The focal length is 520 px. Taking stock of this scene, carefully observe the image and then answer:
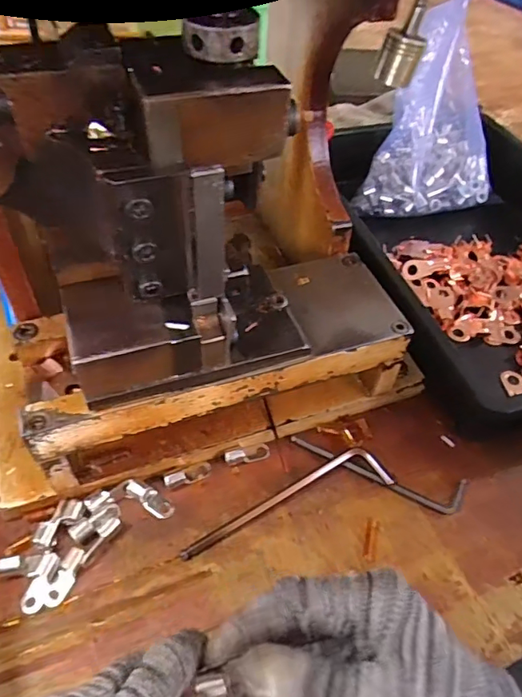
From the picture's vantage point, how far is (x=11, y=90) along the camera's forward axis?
0.186m

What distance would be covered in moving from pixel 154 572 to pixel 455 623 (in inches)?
7.00

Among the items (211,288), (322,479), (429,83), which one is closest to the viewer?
(211,288)

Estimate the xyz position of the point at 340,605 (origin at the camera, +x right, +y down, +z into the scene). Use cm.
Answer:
(3.4, 10.8, 21.7)

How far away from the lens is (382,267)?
408 mm

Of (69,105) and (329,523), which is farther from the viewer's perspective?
(329,523)

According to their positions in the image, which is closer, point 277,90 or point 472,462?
point 277,90

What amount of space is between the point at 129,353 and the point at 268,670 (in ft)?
0.503

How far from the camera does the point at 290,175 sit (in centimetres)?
43.0

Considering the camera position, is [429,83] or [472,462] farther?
[429,83]

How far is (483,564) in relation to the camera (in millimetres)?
321

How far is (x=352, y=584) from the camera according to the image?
0.729 feet

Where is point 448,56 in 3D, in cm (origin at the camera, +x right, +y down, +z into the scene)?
(17.8, -27.7, 48.2)

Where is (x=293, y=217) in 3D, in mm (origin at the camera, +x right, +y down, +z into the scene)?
(29, -114, 448)

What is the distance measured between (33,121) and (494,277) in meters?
0.424

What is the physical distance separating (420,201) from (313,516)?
351mm

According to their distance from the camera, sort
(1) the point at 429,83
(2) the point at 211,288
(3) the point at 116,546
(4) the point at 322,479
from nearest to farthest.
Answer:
(2) the point at 211,288, (3) the point at 116,546, (4) the point at 322,479, (1) the point at 429,83

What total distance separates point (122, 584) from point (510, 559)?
240 millimetres

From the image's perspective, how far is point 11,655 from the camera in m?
0.279

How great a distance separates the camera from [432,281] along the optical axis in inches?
19.17

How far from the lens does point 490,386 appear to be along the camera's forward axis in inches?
16.09

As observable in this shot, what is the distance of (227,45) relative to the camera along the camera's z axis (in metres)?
0.181

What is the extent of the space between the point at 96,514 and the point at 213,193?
22.0cm
